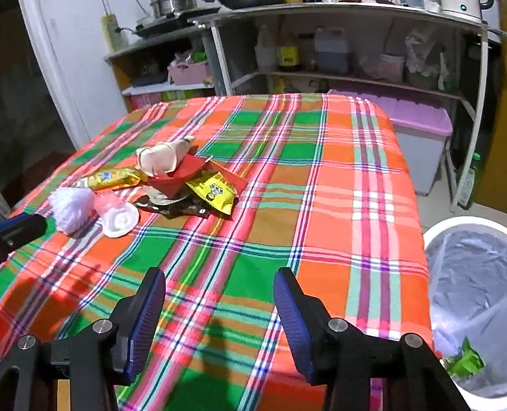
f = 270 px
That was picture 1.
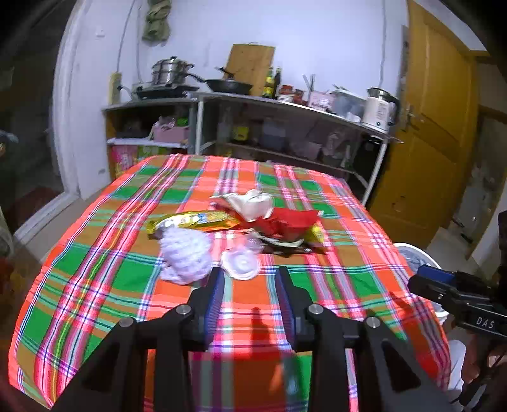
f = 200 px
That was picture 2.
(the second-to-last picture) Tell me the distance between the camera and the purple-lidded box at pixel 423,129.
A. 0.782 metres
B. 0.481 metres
A. 0.782 metres
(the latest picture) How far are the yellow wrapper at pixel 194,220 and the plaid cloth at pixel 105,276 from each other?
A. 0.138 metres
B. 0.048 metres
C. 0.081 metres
A. 0.138 metres
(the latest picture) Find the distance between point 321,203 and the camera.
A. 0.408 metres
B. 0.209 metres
A. 0.408 metres
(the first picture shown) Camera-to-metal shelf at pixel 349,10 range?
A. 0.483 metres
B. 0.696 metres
B. 0.696 metres
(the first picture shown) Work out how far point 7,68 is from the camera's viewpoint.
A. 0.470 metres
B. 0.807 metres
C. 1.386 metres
C. 1.386 metres
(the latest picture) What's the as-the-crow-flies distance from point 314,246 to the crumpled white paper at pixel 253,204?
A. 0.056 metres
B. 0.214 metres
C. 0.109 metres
C. 0.109 metres
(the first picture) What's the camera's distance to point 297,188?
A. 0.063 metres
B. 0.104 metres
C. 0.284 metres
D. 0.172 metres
C. 0.284 metres
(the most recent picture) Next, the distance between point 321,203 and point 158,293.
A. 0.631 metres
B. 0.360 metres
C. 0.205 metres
B. 0.360 metres
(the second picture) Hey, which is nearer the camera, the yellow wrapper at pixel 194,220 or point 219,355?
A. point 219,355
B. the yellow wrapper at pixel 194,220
A. point 219,355
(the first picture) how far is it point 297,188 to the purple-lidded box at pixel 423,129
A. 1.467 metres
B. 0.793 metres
B. 0.793 metres
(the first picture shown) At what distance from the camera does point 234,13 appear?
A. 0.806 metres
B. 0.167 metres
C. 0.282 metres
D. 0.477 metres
A. 0.806 metres
